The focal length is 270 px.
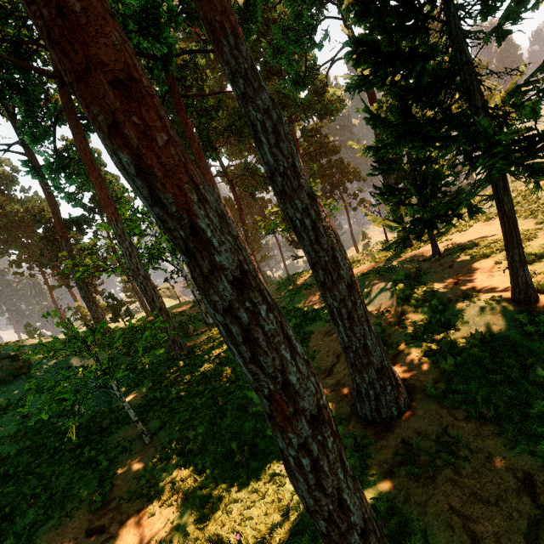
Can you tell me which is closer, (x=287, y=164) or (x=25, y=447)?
(x=287, y=164)

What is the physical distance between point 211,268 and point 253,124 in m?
4.74

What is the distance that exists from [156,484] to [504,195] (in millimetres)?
12239

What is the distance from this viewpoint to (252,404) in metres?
9.07

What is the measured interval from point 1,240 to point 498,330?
72189 mm

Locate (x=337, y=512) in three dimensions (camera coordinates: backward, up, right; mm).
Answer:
(-2576, -2282, 616)

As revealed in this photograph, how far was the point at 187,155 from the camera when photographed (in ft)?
6.43

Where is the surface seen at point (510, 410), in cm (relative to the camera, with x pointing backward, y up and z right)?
(-536, -272, 470)

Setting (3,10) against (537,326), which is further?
(3,10)

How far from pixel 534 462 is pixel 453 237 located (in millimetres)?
16304

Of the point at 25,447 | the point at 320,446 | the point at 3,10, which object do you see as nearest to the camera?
the point at 320,446

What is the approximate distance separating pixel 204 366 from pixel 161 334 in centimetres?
438

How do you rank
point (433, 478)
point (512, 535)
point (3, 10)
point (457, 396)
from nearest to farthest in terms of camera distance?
point (512, 535) → point (433, 478) → point (457, 396) → point (3, 10)

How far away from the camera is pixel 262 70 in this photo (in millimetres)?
30172

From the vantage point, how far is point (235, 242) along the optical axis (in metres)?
2.10

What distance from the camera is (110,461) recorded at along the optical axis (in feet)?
30.5

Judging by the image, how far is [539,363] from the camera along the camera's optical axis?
19.8ft

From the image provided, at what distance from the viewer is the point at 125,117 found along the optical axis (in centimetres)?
167

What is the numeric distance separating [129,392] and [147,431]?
6.04 metres

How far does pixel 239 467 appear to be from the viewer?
7051 millimetres

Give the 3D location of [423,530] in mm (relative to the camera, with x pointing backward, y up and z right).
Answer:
(-4293, -4085, 2395)

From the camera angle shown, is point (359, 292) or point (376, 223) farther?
point (376, 223)

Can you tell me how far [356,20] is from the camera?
6.17 meters
